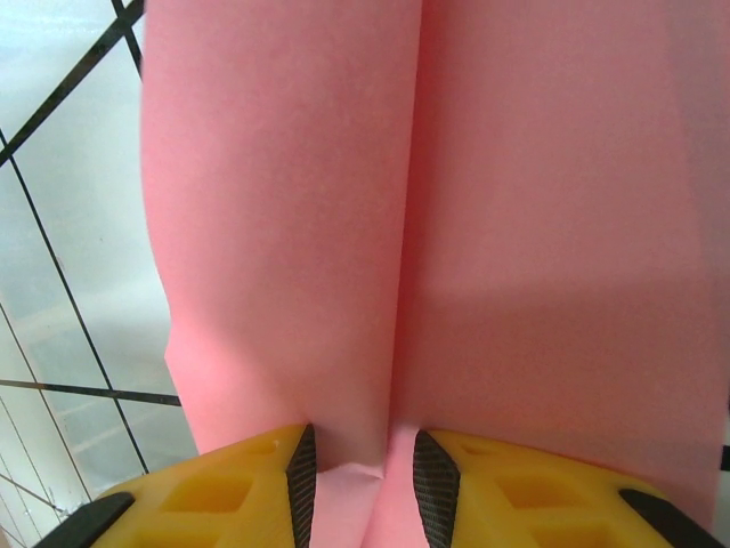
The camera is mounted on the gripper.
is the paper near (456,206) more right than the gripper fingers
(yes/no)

yes

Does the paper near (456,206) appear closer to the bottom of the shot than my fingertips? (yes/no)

no

